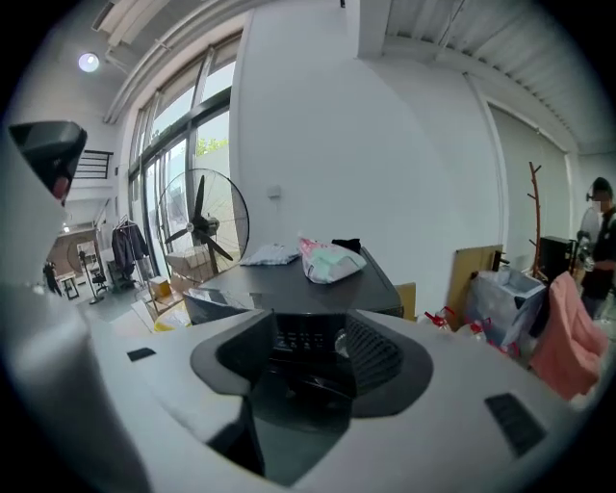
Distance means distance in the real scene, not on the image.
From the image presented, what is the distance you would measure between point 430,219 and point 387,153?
2.287 feet

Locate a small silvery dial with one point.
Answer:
[341, 339]

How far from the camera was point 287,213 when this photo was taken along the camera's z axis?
1291mm

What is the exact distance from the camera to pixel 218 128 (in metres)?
1.556

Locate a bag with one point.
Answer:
(330, 260)

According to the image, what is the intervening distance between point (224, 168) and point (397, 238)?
215.8cm

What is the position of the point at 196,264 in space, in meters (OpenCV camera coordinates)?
(-1.204, 0.237, 1.331)

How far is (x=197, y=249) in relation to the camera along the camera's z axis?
1.302m

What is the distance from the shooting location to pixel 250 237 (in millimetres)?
1399

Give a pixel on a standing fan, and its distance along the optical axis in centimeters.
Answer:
[200,223], 103.2 centimeters

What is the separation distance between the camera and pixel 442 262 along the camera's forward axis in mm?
1124

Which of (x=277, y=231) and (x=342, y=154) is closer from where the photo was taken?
(x=342, y=154)

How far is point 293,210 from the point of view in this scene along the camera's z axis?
4.189 feet

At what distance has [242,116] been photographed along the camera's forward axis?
1161mm

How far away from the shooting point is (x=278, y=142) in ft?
3.838

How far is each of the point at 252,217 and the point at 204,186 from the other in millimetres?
515

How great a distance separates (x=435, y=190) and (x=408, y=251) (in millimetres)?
620

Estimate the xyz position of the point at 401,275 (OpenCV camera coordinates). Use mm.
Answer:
(882, 319, 1225)
